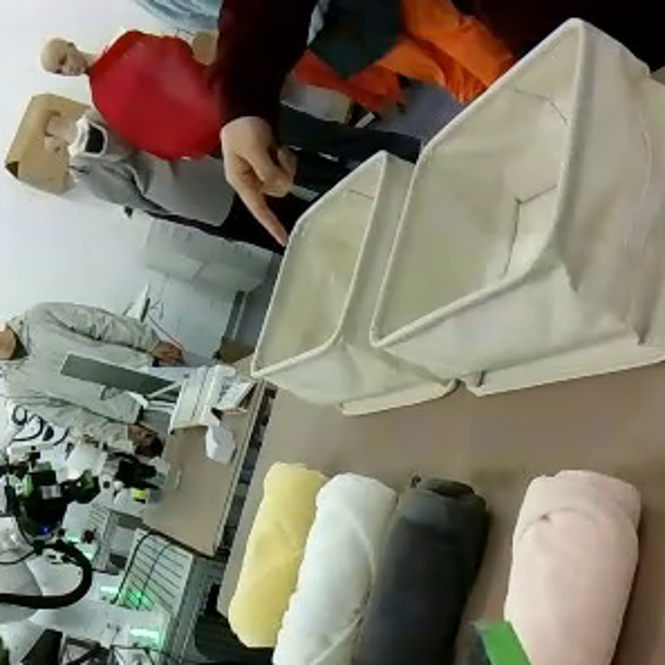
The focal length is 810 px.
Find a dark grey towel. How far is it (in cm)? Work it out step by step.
Location: (435, 545)
Edges: (372, 593), (461, 618)
Size in pixels = sqrt((461 - 372)^2 + (618 - 593)^2) = 92 px
Physical size: about 7.6 cm
Depth = focal length * physical size / size in pixels = 810 * 7.6 / 92 = 66.9 cm
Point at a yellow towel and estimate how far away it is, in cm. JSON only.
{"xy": [289, 484], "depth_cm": 98.3}
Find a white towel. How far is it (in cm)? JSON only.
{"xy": [321, 623], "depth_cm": 77.1}
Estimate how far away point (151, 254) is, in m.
4.61
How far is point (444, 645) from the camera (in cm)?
63.0
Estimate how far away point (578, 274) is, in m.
0.47
